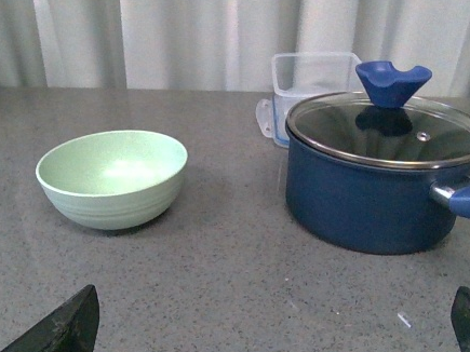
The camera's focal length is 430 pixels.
How far forward is the green bowl located at (112, 179), measured from the fingertips along where the gripper points?
Approx. 32.3 cm.

To get my fingers lined up with the green bowl located at (112, 179), which way and how far do I move sideways?
Left 13.3 cm.

